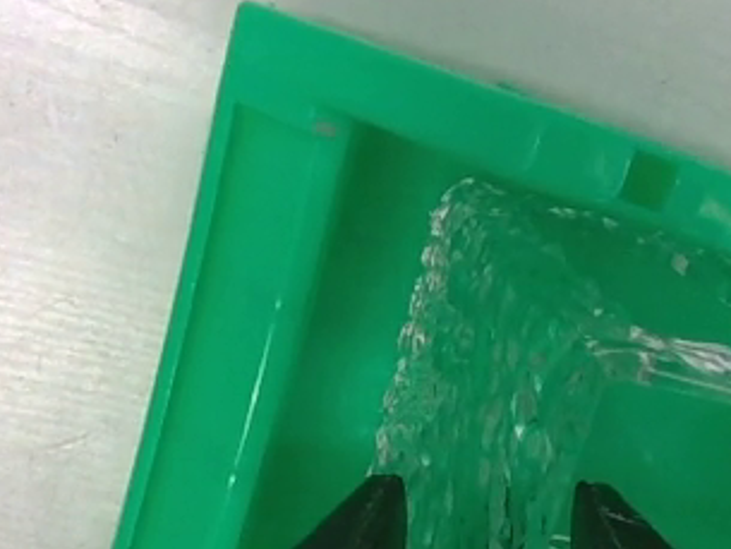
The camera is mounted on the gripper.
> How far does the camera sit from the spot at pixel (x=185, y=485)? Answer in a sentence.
It's 171 mm away.
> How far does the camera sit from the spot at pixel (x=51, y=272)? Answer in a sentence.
It's 198 mm away.
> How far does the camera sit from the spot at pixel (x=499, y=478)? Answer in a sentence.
It's 128 mm away.
